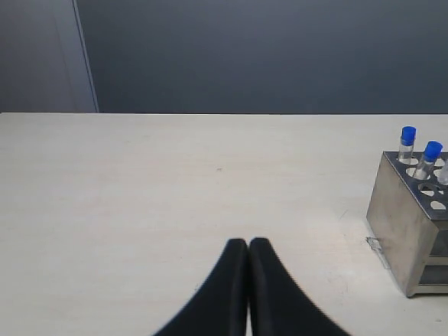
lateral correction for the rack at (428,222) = right
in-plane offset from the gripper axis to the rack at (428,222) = 149 mm to the right, 79 mm down
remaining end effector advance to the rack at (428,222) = 173 mm
